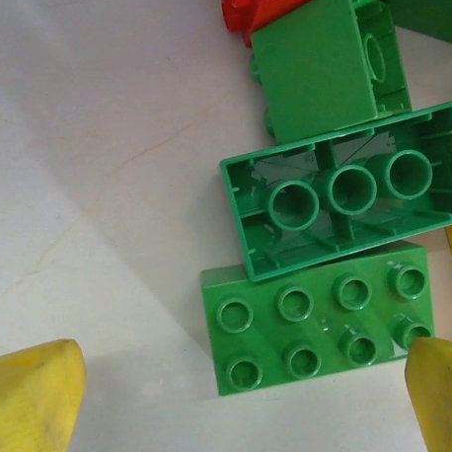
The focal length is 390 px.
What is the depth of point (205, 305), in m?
0.103
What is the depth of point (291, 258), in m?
0.104
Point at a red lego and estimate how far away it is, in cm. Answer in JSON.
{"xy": [254, 2], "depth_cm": 9.3}
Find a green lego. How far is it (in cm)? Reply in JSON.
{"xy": [352, 313], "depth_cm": 10.7}
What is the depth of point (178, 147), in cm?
11.8
